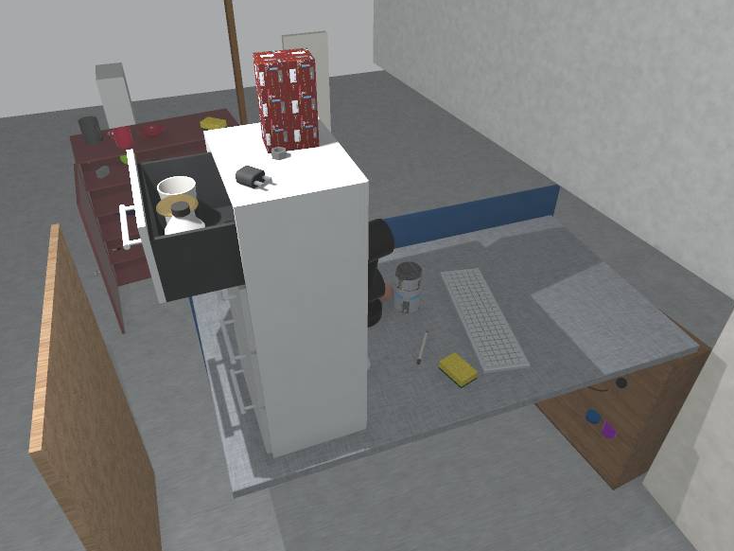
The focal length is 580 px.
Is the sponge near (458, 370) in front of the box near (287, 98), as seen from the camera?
nope

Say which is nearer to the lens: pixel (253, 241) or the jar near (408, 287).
Pixel (253, 241).

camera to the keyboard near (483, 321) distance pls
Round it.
1.7 meters.

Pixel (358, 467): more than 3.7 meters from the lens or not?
nope

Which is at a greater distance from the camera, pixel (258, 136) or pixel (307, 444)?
Pixel (307, 444) is further away.

